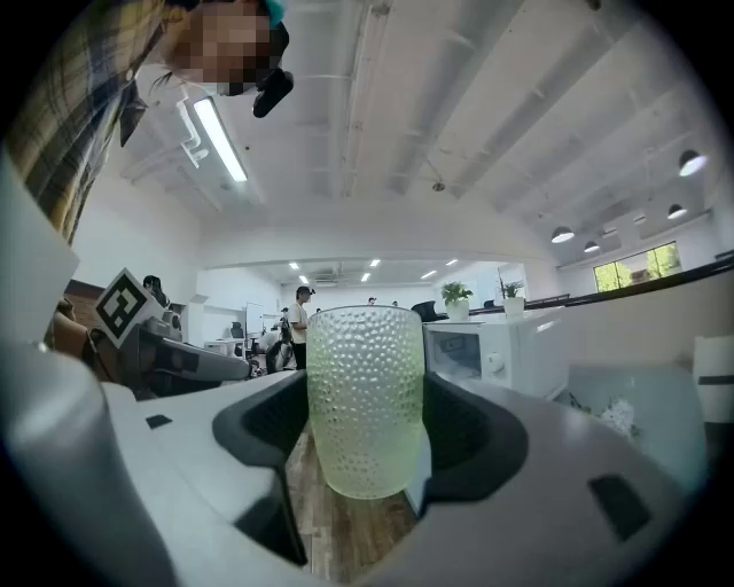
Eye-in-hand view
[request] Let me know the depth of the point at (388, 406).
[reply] 76 mm
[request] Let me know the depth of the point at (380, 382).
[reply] 76 mm
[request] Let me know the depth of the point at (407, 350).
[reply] 85 mm
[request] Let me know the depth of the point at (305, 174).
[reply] 2534 mm
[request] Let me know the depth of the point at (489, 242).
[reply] 3805 mm
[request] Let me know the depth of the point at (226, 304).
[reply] 3392 mm
